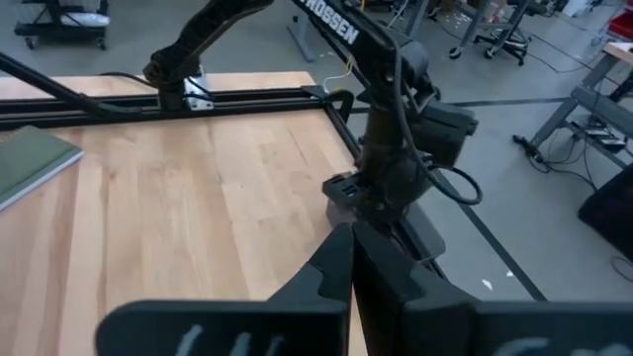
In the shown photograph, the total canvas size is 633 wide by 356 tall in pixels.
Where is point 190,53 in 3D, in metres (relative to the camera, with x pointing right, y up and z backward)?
(-0.231, 0.229, -0.577)

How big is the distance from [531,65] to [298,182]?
436.7 centimetres

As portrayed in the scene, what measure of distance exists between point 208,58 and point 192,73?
2104 millimetres

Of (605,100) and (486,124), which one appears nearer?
(605,100)

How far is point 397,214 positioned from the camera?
1.782 ft

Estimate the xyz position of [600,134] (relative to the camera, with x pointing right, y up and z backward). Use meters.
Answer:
(2.280, 0.361, -2.537)

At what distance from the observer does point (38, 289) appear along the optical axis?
0.43 meters

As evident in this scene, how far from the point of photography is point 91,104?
2.038 ft

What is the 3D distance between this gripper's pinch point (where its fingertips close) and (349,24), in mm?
334

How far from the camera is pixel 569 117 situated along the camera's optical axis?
2.74 m

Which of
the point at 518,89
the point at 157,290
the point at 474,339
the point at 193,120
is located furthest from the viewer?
the point at 518,89

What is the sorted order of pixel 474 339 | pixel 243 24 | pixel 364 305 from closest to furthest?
pixel 474 339 < pixel 364 305 < pixel 243 24

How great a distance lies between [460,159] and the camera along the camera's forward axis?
2273 millimetres

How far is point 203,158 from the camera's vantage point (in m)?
0.64

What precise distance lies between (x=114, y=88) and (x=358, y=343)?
74.4 cm

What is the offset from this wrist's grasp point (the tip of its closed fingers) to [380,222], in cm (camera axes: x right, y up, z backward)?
(9.7, -5.3, -43.7)

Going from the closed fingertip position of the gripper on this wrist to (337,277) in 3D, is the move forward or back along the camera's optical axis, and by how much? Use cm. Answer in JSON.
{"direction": "back", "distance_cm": 4.3}

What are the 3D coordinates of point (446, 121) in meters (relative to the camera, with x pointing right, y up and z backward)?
(0.157, 0.071, -0.386)

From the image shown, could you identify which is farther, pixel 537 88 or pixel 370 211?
pixel 537 88

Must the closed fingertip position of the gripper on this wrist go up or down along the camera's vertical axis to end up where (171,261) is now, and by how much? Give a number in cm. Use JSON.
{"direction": "down", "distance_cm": 10.7}

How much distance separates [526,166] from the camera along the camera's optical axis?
2.38m

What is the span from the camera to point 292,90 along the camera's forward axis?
84.0 centimetres

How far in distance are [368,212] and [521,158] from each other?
8.040ft

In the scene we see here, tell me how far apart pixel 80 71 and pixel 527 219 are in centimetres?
304.8

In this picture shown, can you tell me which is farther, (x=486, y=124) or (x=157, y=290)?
(x=486, y=124)

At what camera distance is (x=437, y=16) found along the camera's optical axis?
4.32 metres

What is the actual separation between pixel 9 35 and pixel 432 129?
3.06 metres
